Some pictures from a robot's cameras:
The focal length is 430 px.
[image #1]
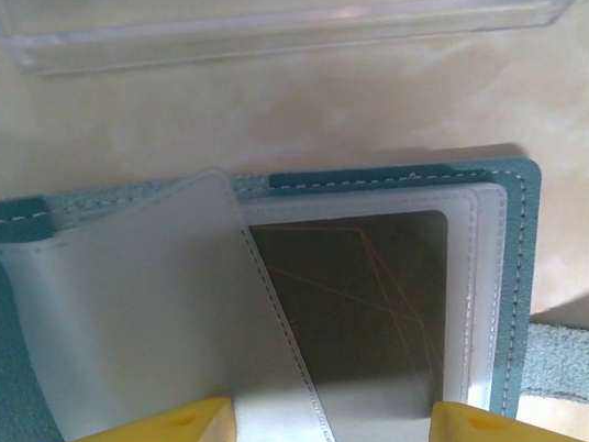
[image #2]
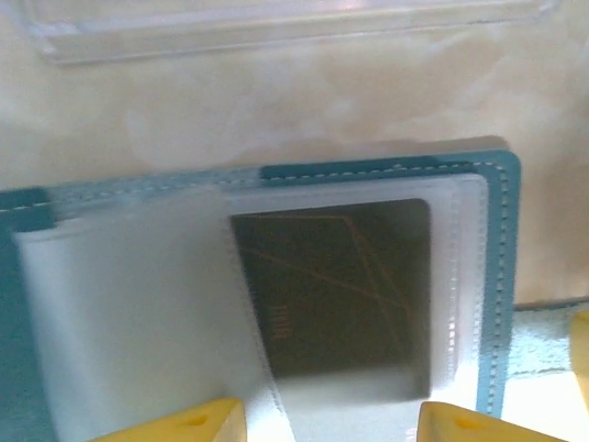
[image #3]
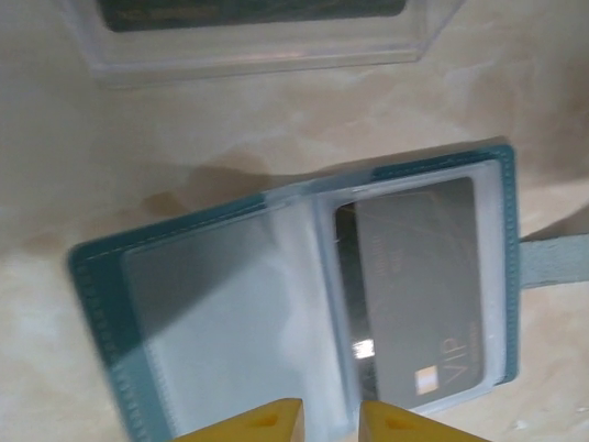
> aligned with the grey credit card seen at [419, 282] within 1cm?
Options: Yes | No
No
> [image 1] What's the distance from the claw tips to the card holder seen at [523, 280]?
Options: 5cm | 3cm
5cm
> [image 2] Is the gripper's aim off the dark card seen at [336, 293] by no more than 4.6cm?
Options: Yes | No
Yes
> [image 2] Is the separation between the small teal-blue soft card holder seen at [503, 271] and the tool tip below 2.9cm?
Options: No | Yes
No
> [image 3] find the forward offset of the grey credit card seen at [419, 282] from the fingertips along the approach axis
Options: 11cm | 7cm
7cm
